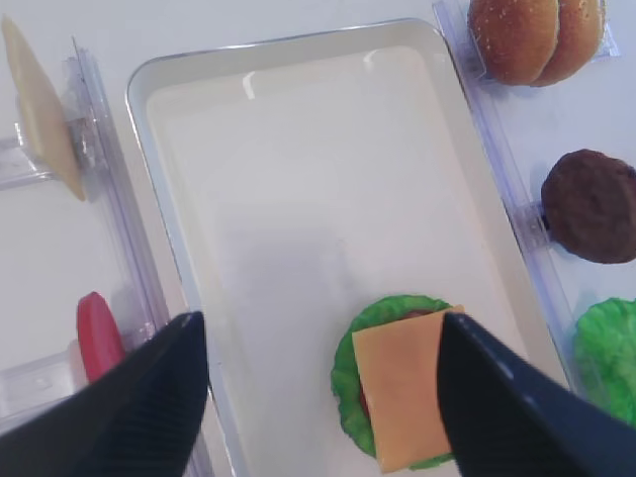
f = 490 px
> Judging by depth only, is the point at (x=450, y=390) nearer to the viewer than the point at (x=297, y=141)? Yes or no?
Yes
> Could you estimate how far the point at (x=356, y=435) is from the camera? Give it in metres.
0.34
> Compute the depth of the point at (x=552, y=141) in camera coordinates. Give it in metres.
0.43
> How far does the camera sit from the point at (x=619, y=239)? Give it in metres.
0.35
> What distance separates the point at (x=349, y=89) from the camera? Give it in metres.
0.40
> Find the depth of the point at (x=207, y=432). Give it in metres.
0.34
